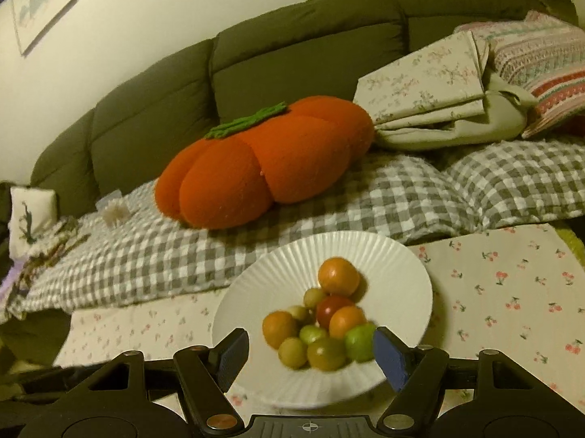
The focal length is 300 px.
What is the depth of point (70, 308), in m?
0.482
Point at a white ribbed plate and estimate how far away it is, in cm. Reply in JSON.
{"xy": [396, 300], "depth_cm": 27.4}
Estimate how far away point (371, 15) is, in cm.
60.7
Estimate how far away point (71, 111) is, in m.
0.979
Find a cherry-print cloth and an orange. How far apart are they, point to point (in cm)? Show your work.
Cherry-print cloth: pixel (511, 291), depth ~ 25.4 cm
Orange: pixel (347, 318), depth ~ 25.0 cm
Gap in the image plane ~ 17.1 cm
Depth gap = 25.4 - 25.0 = 0.4 cm
Distance = sqrt(gap in the image plane**2 + depth gap**2) = sqrt(17.1**2 + 0.4**2) = 17.1 cm
